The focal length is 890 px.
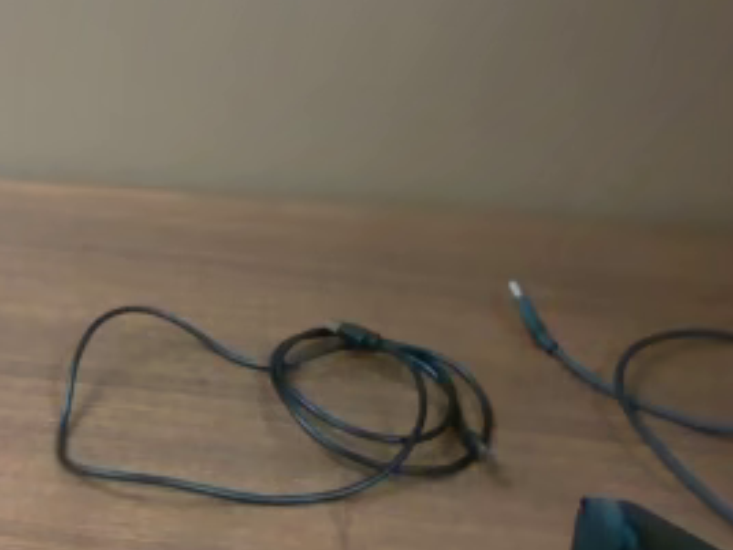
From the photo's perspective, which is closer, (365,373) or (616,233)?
(365,373)

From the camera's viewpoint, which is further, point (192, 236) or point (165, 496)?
point (192, 236)

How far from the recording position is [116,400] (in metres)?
0.403

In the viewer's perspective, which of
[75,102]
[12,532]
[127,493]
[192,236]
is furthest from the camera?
[75,102]

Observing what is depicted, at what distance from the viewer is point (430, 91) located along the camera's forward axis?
0.640 meters

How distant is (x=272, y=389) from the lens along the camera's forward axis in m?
0.432

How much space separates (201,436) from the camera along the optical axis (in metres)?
0.392

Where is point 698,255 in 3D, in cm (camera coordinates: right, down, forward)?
(21.0, -1.4, 64.4)

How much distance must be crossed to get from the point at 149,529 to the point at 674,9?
1.636 feet

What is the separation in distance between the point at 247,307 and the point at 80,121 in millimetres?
218

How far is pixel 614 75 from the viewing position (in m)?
0.658

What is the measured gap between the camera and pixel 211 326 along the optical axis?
1.546ft

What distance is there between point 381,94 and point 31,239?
26.5 cm

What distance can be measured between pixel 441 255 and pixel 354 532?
0.257 meters

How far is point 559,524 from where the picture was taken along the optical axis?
1.276 ft

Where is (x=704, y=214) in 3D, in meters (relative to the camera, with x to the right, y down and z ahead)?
(0.241, -0.046, 0.724)

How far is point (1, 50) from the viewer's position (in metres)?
0.570

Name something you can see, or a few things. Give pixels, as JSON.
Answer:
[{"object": "coiled cable", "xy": [304, 392]}]
